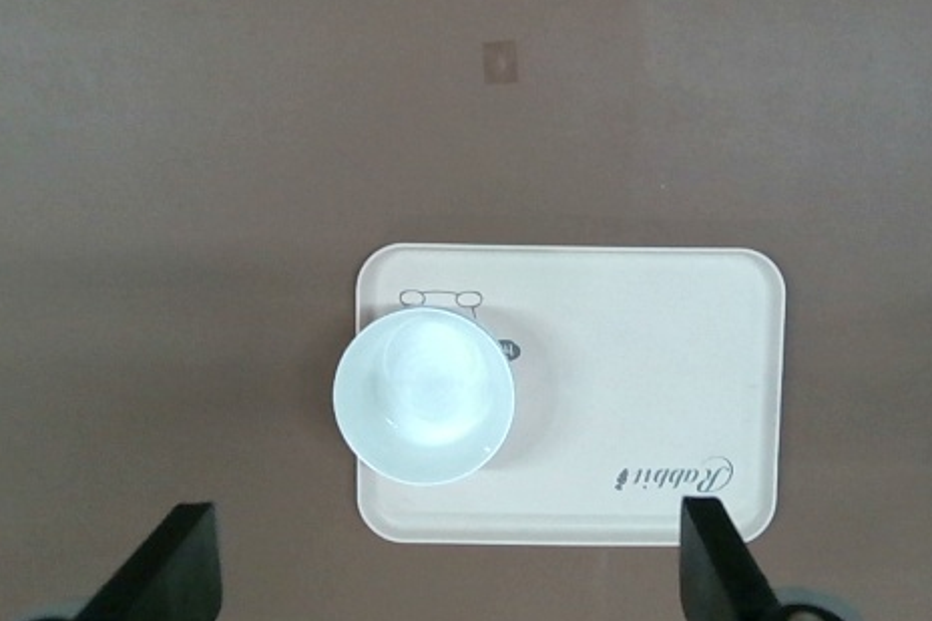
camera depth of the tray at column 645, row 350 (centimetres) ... 56
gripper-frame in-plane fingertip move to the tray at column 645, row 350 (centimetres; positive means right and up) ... (+11, -7)
